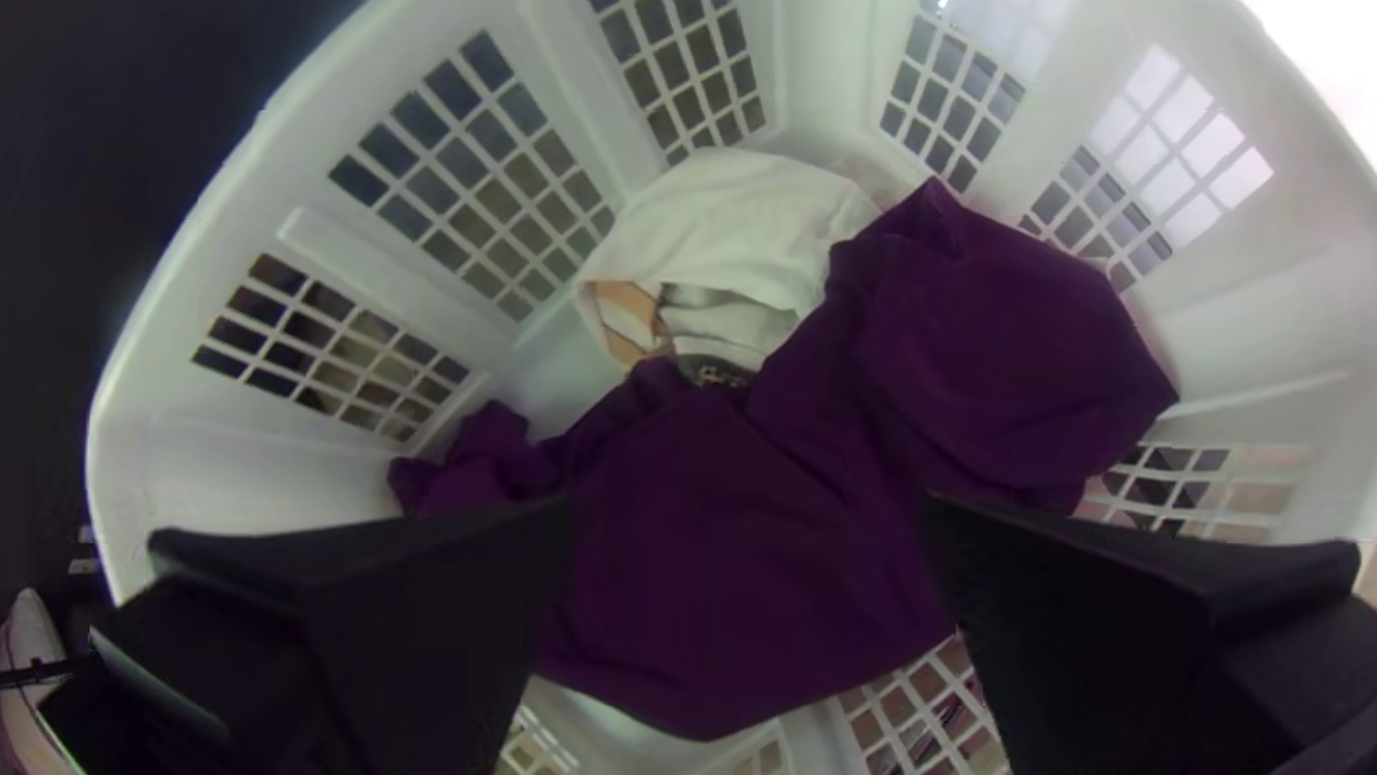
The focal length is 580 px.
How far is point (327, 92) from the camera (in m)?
0.173
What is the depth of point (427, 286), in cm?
29.8
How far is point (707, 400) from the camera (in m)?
0.326
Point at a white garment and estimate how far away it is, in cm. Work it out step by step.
Pixel: (724, 230)
Edge pixels: (619, 366), (807, 162)
Size in the image = √((807 - 619)² + (366 - 162)²) = 277 px
Actual size ≈ 18.1 cm
Distance from the camera = focal length · actual size / size in the image = 580 · 18.1 / 277 = 37.9 cm
